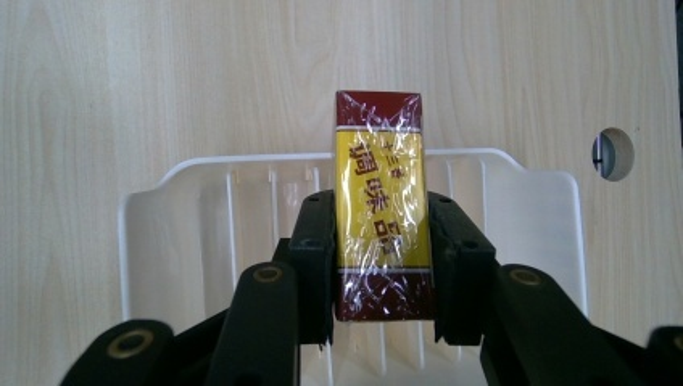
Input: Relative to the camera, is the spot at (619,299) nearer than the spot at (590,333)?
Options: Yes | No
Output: No
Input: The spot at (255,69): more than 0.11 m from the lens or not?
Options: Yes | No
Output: Yes
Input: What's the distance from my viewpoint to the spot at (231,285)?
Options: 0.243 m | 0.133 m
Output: 0.243 m
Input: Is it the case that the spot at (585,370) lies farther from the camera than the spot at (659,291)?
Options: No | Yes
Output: No
